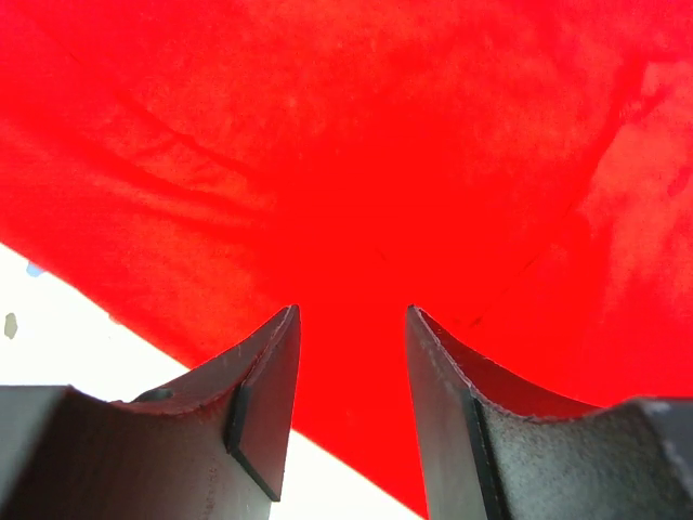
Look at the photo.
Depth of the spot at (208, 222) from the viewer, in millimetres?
It's 226 millimetres away.

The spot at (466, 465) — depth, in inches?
That's 3 inches.

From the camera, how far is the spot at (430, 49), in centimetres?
19 centimetres.

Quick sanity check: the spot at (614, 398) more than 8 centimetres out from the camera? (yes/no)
Yes

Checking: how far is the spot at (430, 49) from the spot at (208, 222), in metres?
It's about 0.14 metres.

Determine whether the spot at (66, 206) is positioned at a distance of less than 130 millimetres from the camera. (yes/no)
No

